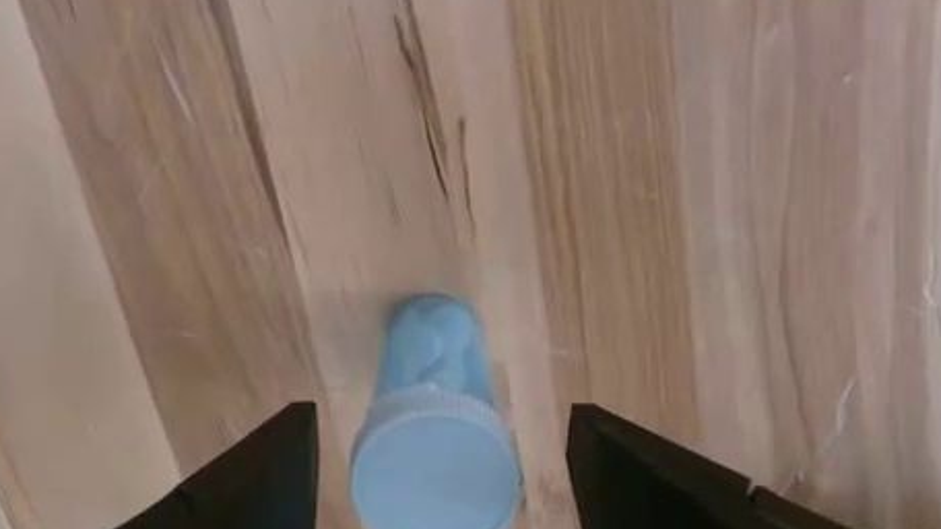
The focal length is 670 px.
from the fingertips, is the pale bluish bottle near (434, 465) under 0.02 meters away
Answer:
yes
